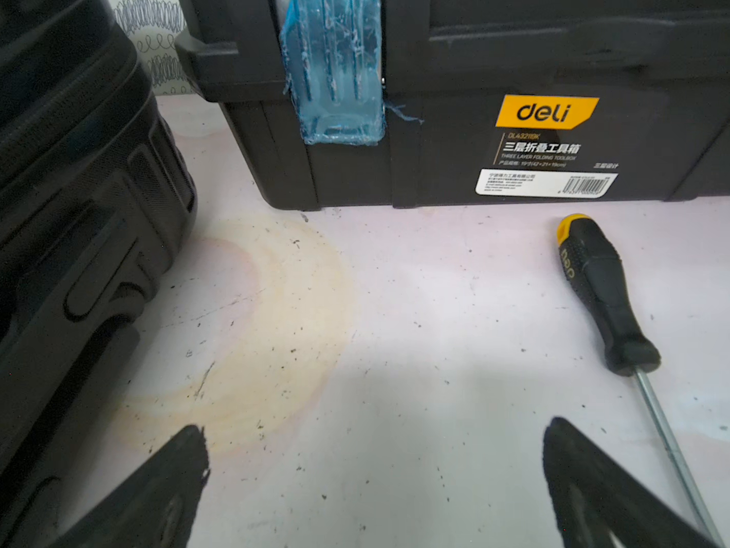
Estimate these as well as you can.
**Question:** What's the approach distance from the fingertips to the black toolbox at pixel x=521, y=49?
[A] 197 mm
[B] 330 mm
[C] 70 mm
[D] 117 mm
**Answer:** [D]

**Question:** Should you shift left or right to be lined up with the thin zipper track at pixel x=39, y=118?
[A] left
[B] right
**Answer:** [A]

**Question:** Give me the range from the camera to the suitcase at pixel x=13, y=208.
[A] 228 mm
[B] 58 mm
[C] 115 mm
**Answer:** [C]

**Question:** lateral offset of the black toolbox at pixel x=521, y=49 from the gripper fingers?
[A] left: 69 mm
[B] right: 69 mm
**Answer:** [B]

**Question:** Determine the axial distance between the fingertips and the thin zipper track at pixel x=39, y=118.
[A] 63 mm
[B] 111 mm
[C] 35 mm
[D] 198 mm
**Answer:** [A]

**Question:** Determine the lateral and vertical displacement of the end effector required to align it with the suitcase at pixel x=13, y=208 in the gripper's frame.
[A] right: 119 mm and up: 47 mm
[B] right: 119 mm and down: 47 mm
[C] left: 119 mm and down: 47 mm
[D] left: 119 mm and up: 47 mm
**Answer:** [D]

